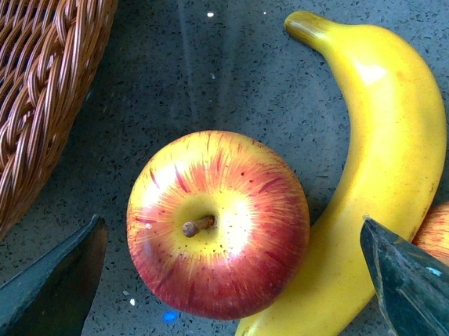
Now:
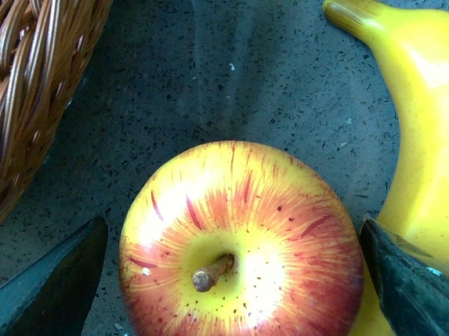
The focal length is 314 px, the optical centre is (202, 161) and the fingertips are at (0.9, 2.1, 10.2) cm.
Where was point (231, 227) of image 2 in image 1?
[208, 190]
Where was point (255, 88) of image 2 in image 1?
[232, 93]
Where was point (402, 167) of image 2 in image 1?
[351, 150]
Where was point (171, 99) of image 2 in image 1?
[164, 104]
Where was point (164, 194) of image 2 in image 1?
[160, 170]
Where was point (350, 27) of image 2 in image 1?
[307, 40]
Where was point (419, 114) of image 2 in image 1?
[360, 107]
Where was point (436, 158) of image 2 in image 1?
[370, 139]
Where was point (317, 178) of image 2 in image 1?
[273, 154]
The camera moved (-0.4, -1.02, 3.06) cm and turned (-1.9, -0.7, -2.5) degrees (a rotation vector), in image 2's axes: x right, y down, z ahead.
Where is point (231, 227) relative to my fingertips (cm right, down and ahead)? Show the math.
Match in image 1: (208, 190)
Lens distortion: small
Without the rotation = (208, 190) rotated by (1.9, 0.7, 2.5) degrees = (211, 180)
Disparity in y = 180 - 227 = -47 px
Pixels from centre = 180 - 161 = 19 px
Depth = (focal length * move down - pixels from centre * move ahead) / disparity = (314 * (-1.02) - 19 * 3.06) / (-47) = (-320.28 - 58.14) / (-47) = -378.42 / (-47) = 8.1 cm
Right of the camera = (x - centre x) * depth / focal length = (231 - 202) * 8.1 / 314 = 0.7 cm
Down from the camera = (y - centre y) * depth / focal length = (227 - 161) * 8.1 / 314 = 1.7 cm
Offset = (right, down, depth) - fingertips = (0.7, 1.7, 8.1) - (0.9, 2.1, 10.2) = (-0.2, -0.4, -2.1) cm
Between the fingers? maybe
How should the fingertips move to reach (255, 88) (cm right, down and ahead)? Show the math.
Match in image 1: (232, 93)
Lens distortion: small
Without the rotation = (232, 93) rotated by (1.9, 0.7, 2.5) degrees = (239, 83)
Disparity in x = 239 - 255 = -16 px
Pixels from centre = 239 - 202 = 37 px
Depth = (focal length * move right - pixels from centre * move ahead) / disparity = (314 * (-0.4) - 37 * 3.06) / (-16) = (-125.6 - 113.22) / (-16) = -238.82 / (-16) = 14.9 cm
Right of the camera = (x - centre x) * depth / focal length = (255 - 202) * 14.9 / 314 = 2.5 cm
Down from the camera = (y - centre y) * depth / focal length = (88 - 161) * 14.9 / 314 = -3.5 cm
Offset = (right, down, depth) - fingertips = (2.5, -3.5, 14.9) - (0.9, 2.1, 10.2) = (1.6, -5.6, 4.7) cm
Between the fingers? no
